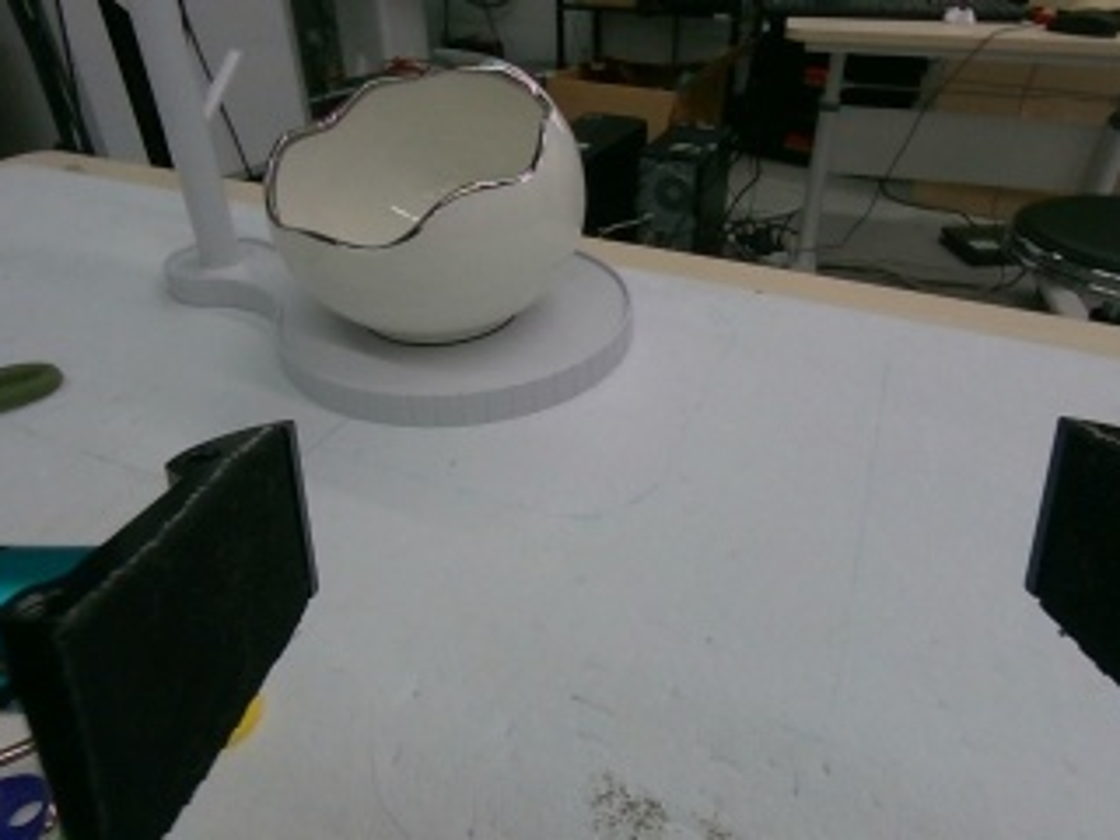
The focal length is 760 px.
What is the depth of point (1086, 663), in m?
0.212
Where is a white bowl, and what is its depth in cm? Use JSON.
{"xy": [425, 183], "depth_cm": 36.9}
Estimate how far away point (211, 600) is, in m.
0.068
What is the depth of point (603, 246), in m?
0.481
